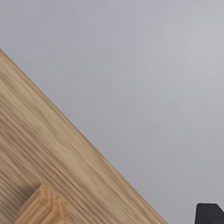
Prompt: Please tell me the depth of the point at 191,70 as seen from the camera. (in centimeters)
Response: 107.4 cm

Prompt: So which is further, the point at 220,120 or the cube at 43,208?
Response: the point at 220,120

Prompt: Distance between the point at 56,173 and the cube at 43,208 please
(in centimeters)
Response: 3.9 cm

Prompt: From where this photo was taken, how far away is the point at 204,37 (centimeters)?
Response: 105.5 cm

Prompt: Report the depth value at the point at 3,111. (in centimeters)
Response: 26.9 cm

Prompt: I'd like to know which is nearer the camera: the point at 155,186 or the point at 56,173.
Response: the point at 56,173

